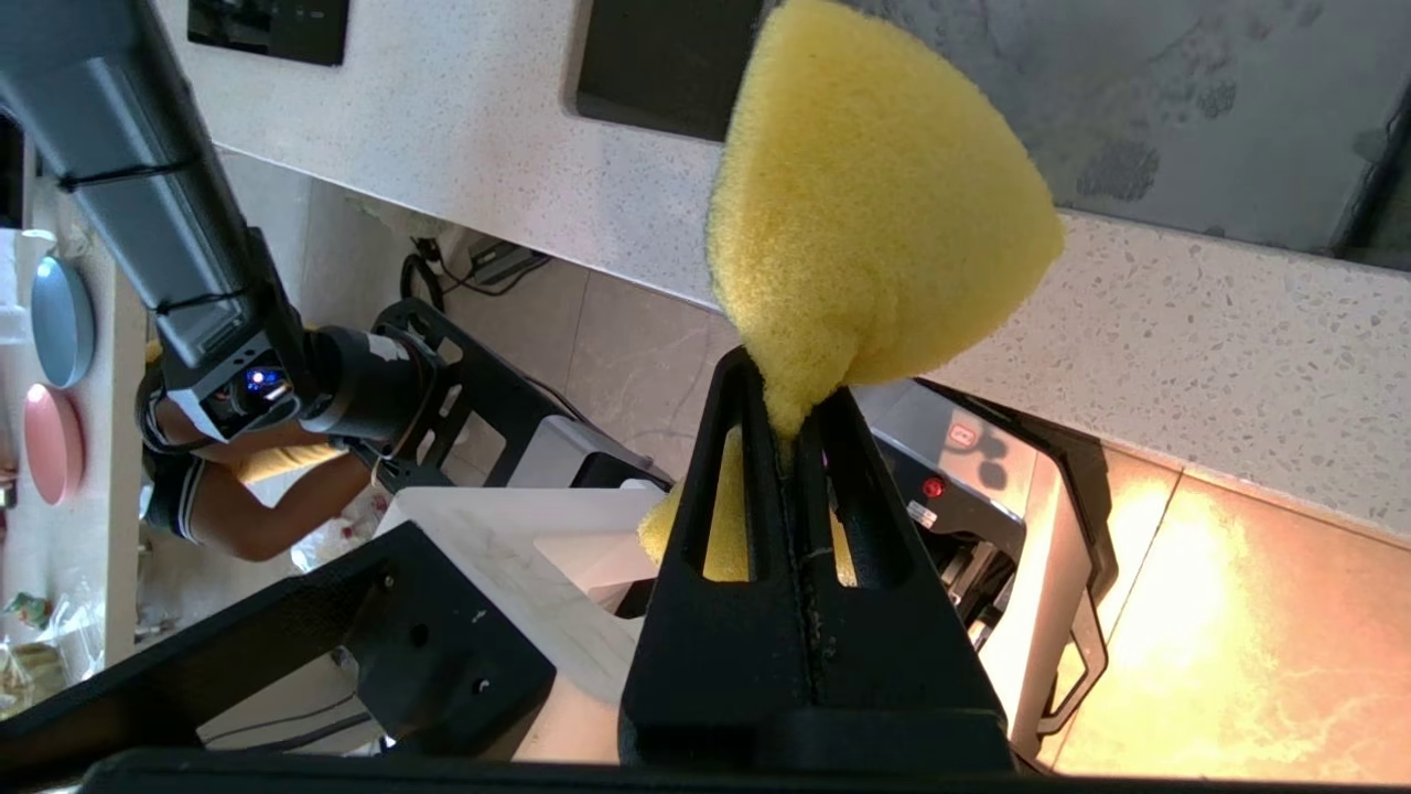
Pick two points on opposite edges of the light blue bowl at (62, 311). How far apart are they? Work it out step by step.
Real size ≈ 19.5 cm
Opposite edges: (54, 255), (73, 386)
Size in the image = √((73 - 54)² + (386 - 255)²) = 132 px
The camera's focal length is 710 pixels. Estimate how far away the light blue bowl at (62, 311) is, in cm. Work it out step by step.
Depth = focal length × real size / size in the image = 710 × 19.5 / 132 = 104.9 cm
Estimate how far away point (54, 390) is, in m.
1.103
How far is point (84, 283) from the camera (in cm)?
105.2
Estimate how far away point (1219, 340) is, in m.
0.319
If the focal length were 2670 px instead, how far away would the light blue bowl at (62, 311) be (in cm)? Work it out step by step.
Depth = focal length × real size / size in the image = 2670 × 19.5 / 132 = 394.4 cm
